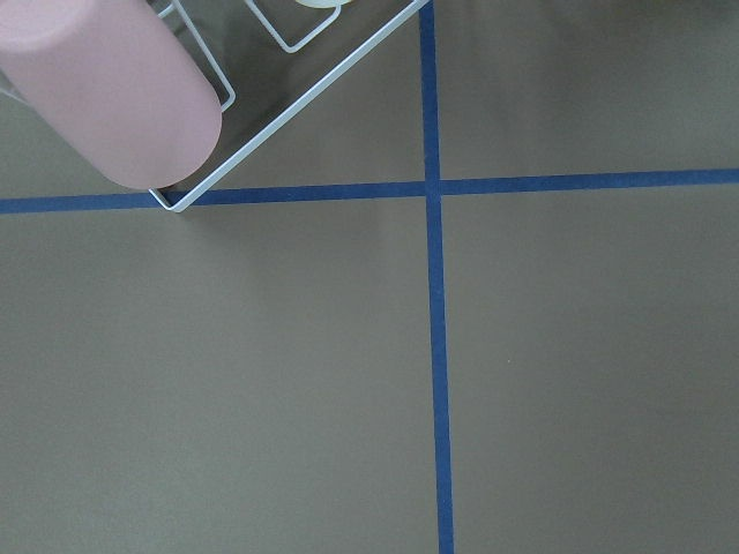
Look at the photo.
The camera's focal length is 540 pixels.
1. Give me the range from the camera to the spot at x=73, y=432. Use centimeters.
The distance between the lens and the spot at x=73, y=432 is 35.5 cm.
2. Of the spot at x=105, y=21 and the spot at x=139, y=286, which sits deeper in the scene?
Between the spot at x=105, y=21 and the spot at x=139, y=286, the one lying at greater depth is the spot at x=139, y=286.
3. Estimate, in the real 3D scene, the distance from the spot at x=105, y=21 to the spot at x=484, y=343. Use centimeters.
As the crow flies, the spot at x=105, y=21 to the spot at x=484, y=343 is 26.6 cm.
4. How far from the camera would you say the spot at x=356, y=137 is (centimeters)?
The z-distance from the camera to the spot at x=356, y=137 is 35.1 cm.
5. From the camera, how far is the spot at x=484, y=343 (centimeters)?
The picture puts the spot at x=484, y=343 at a depth of 34.8 cm.
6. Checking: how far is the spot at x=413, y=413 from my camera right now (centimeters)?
Measured from the camera, the spot at x=413, y=413 is 34.9 cm away.
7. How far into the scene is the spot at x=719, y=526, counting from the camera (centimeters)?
The estimated depth of the spot at x=719, y=526 from the camera is 34.5 cm.
